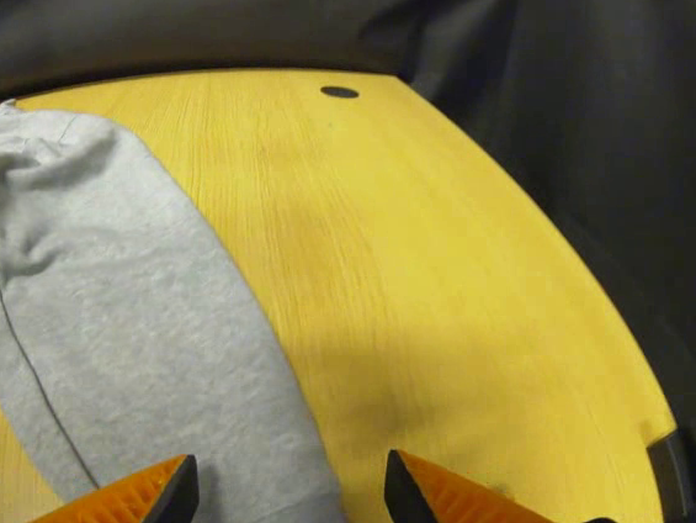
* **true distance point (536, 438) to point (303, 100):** 19.6 inches
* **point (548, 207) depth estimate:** 28.1 inches
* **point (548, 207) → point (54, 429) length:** 32.4 inches
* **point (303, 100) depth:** 19.4 inches
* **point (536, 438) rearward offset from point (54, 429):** 2.2 inches
